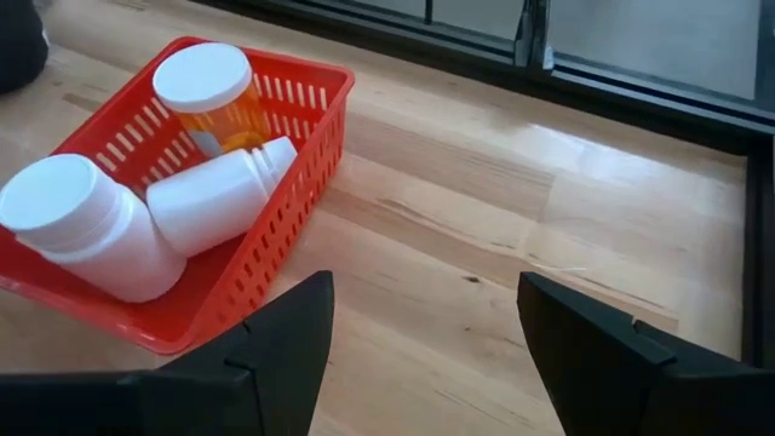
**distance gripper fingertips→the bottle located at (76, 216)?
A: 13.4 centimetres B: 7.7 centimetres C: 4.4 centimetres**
A

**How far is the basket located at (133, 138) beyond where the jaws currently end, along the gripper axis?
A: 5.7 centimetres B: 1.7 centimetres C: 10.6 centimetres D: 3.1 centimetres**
C

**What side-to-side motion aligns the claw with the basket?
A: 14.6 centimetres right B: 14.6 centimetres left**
B

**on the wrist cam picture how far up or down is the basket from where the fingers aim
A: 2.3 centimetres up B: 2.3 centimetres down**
A

